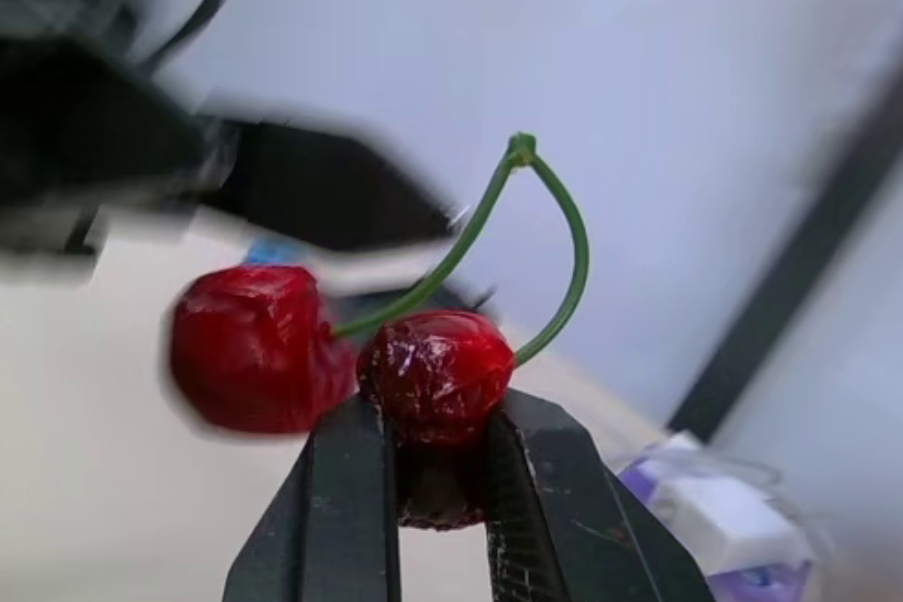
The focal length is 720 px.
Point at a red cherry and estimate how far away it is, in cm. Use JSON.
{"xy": [257, 360], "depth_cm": 9.3}
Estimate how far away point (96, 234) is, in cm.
14.3
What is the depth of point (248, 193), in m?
0.140
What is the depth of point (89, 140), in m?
0.111
